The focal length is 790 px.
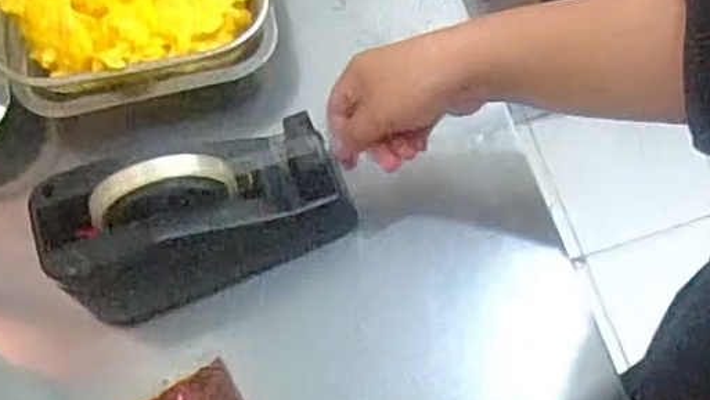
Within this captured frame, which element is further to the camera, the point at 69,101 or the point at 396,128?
the point at 69,101

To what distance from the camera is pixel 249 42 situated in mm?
613

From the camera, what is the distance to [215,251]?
54.9 centimetres

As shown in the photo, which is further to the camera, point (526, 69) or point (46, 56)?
point (46, 56)

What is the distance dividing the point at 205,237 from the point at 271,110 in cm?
18.3

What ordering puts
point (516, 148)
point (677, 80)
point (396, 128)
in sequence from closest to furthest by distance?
point (677, 80) → point (396, 128) → point (516, 148)

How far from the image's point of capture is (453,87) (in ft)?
1.57

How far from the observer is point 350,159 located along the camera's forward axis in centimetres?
54.3

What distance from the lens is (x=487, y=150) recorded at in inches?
23.92

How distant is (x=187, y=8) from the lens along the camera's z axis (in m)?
0.63

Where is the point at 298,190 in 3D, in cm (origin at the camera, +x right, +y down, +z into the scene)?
(-3.7, -0.6, 53.9)

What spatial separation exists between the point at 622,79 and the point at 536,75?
0.166ft

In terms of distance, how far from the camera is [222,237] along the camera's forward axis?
536 mm

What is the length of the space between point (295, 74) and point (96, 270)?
0.25 meters

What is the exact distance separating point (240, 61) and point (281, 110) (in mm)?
72

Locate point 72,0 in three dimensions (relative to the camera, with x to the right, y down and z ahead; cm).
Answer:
(-21.8, -15.5, 64.7)

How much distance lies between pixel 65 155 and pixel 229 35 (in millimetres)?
176

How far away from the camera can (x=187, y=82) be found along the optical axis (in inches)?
24.56

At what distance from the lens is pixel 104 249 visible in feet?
1.69

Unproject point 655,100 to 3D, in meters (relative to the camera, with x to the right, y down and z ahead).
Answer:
(0.178, -0.059, 0.455)

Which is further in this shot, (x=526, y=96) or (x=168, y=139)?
(x=168, y=139)

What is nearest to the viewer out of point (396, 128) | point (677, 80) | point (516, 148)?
point (677, 80)

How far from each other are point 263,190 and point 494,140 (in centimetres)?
18.6
